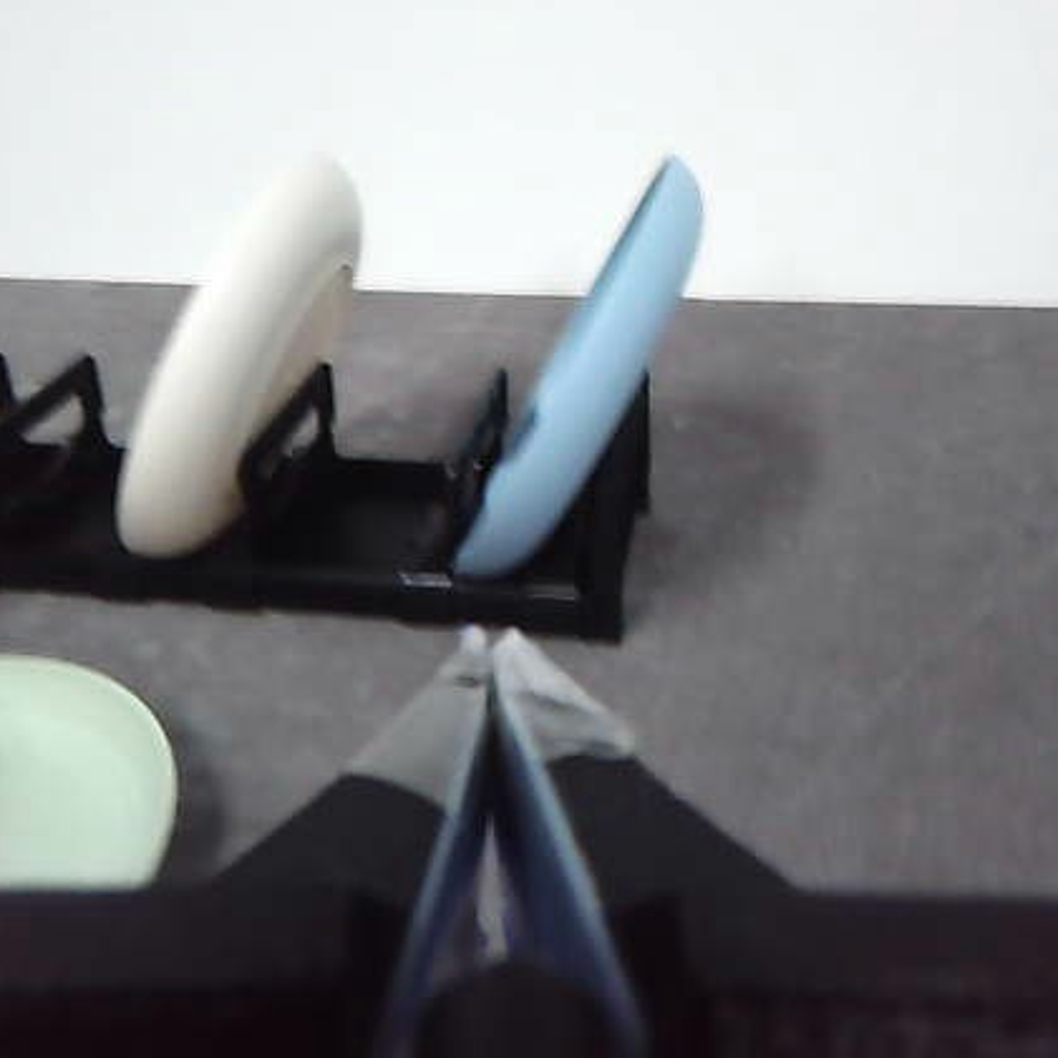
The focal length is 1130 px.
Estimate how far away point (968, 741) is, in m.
0.408
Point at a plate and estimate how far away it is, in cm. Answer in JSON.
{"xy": [268, 308], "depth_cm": 42.5}
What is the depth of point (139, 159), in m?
0.850
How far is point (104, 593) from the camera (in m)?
0.524
